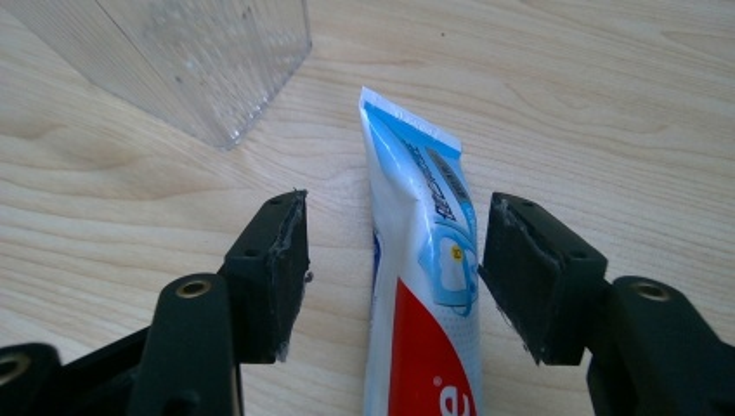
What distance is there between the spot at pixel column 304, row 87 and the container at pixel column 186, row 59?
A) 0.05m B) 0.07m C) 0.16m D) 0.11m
B) 0.07m
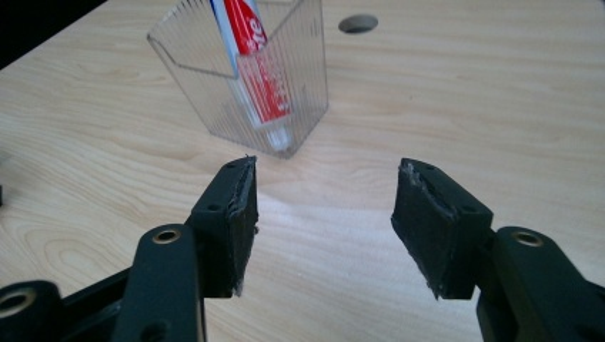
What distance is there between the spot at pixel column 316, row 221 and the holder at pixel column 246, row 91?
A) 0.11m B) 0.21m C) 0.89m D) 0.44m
A) 0.11m
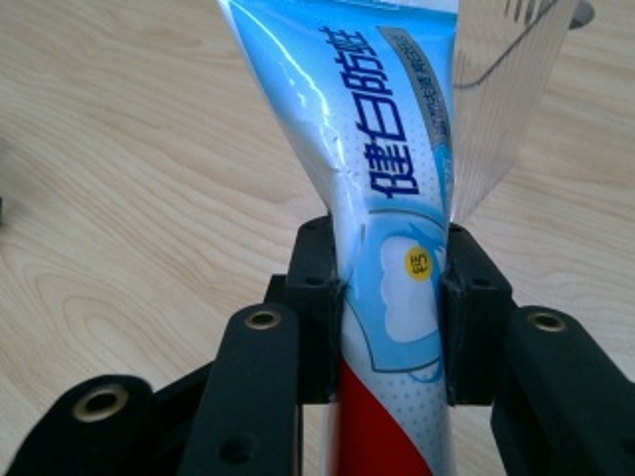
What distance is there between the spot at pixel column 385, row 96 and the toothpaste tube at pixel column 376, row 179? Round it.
0.02m
